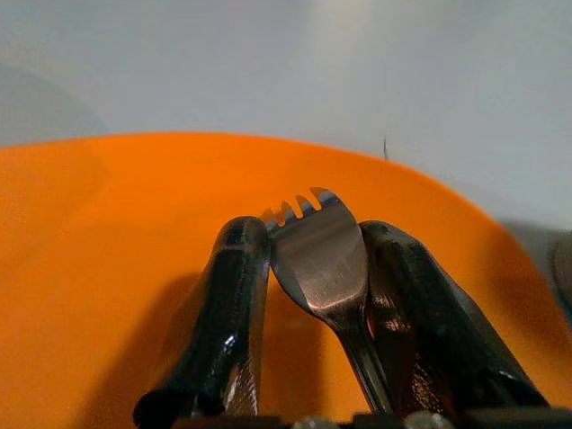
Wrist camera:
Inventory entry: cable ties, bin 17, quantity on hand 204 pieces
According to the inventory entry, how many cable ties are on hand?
204 pieces
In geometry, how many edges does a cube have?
A cube has twelve edges.
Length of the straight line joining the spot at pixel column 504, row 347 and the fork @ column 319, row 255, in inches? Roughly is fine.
2 in.
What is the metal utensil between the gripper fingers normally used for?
Picking up and eating food
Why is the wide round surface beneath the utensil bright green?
It isn't green; the surface beneath the utensil is orange.
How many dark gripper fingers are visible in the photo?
There are two dark gripper fingers.
